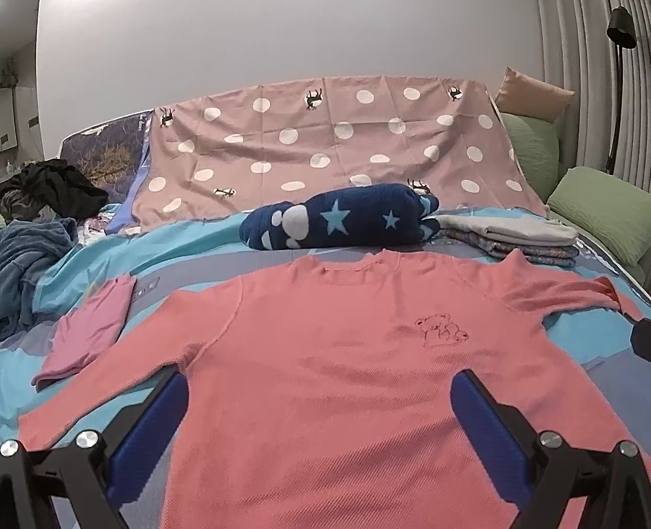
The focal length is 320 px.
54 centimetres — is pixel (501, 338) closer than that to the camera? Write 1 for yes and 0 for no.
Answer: 1
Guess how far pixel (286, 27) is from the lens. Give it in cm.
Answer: 109.8
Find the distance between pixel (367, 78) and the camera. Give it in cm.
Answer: 116.5
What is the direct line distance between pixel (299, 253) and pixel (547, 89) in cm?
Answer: 142.7
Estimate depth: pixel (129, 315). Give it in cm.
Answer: 45.5
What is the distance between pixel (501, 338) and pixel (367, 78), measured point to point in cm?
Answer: 121.3
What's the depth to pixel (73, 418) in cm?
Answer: 24.3
